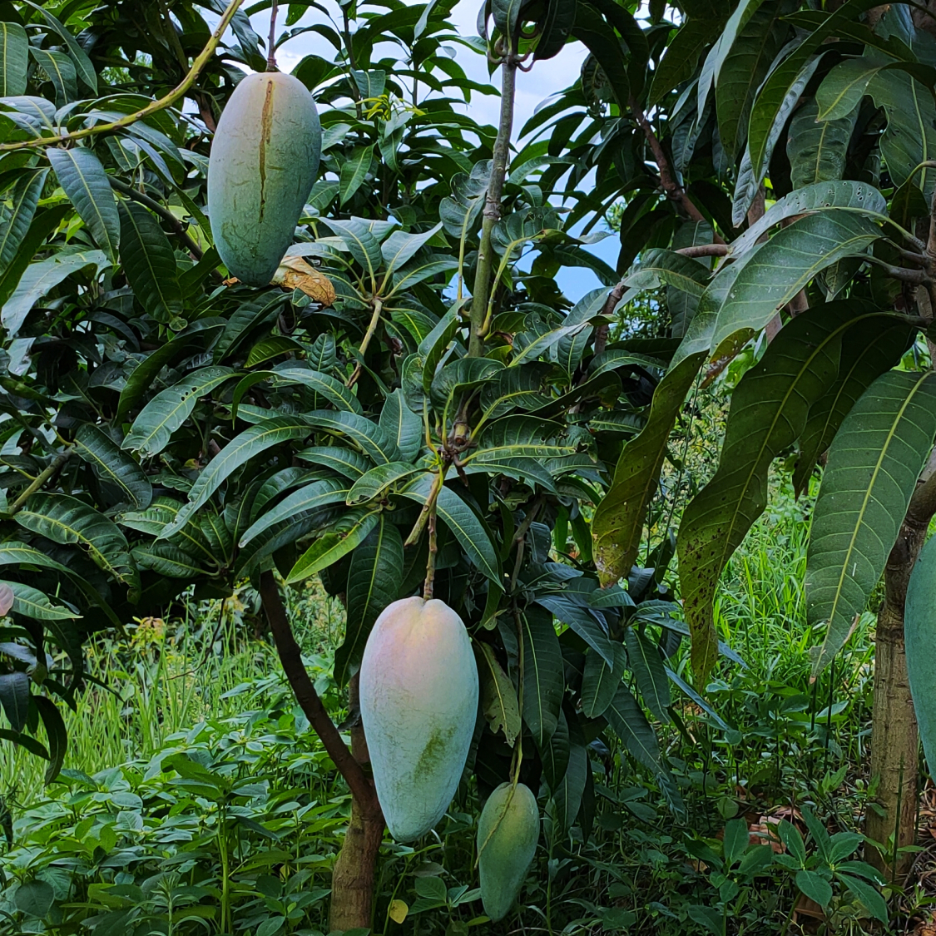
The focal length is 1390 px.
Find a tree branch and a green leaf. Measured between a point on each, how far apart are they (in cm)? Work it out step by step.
Tree branch: at (313, 696), depth: about 126.0 cm
Green leaf: at (750, 462), depth: about 77.9 cm
Offset across the image: about 40.5 cm
Depth offset = 126.0 - 77.9 = 48.1 cm
Total distance = sqrt(offset across the image^2 + depth offset^2) = sqrt(40.5^2 + 48.1^2) = 62.9 cm
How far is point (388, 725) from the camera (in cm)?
74.0
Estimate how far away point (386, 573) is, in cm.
93.3
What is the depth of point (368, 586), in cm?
93.4
